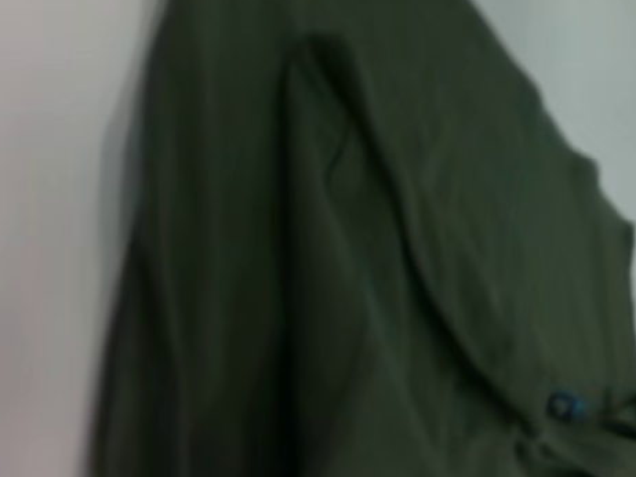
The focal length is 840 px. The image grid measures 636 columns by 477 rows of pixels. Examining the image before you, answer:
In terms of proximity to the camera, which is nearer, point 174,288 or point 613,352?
point 174,288

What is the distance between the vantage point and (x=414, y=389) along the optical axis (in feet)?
1.10

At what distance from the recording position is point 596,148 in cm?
68.4

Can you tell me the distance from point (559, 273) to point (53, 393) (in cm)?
39.0

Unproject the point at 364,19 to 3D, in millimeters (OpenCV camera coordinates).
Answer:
(21, -99, 379)

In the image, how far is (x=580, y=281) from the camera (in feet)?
1.83

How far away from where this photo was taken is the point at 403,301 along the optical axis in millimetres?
346

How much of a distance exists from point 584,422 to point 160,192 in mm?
347

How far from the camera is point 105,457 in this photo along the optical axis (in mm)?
210

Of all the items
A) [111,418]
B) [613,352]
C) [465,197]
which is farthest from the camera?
[613,352]

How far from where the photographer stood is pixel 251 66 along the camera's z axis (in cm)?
29.4

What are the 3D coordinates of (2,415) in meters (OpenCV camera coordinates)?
(-0.070, 0.039, 0.190)

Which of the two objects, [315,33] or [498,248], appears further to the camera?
[498,248]

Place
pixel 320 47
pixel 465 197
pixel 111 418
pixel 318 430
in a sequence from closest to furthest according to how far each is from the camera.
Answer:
pixel 111 418, pixel 318 430, pixel 320 47, pixel 465 197

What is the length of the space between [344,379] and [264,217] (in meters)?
0.06

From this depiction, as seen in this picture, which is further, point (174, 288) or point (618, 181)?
point (618, 181)

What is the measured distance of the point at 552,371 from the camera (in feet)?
1.56

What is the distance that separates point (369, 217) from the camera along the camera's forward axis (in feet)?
1.11

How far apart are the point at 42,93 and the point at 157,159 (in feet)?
0.12

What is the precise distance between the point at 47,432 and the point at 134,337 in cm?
3.4

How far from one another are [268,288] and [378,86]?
14.0cm

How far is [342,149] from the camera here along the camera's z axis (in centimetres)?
33.8

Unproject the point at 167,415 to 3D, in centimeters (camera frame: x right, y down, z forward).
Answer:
(-4.0, 4.7, 22.5)
